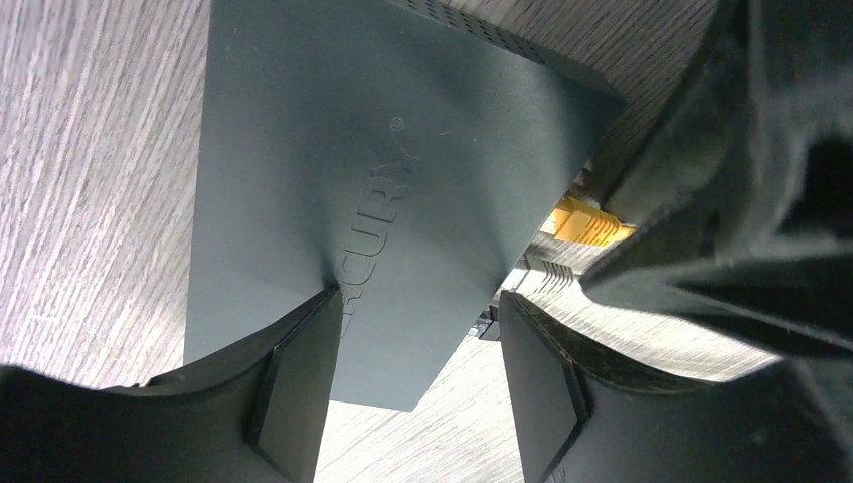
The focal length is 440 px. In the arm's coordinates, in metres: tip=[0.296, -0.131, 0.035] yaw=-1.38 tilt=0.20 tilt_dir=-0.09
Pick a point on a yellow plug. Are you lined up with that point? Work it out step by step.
Yellow plug: at (578, 223)
Spot straight below the gripper: (417, 294)
Error right in the image ≈ 0.055 m
Error up in the image ≈ 0.021 m
Image right, in the arm's axes = (cos(yaw), sin(yaw)) = (cos(-1.38), sin(-1.38)) = (0.190, -0.982)
Image up, in the arm's axes = (-sin(yaw), cos(yaw)) = (0.982, 0.190)
Move = error right * image right + error up * image up = 0.055 * (0.190, -0.982) + 0.021 * (0.982, 0.190) = (0.031, -0.050) m
Target = tip + move = (0.296, -0.131) + (0.031, -0.050) = (0.327, -0.181) m
Distance to move = sqrt(0.031^2 + (-0.050)^2) = 0.059 m
Lined up (within 0.02 m)? 0.059 >= 0.02, so no
